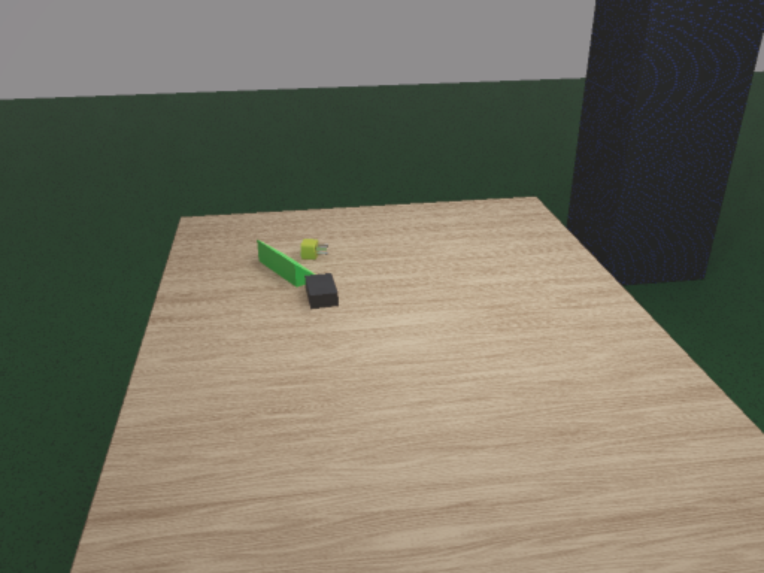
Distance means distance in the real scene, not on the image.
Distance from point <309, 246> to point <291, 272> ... 8.9 centimeters
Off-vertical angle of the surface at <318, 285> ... 90°
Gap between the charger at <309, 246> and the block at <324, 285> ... 9.6 centimeters
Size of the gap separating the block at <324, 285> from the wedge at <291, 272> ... 1.3 centimeters
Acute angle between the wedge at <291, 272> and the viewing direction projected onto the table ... 38°
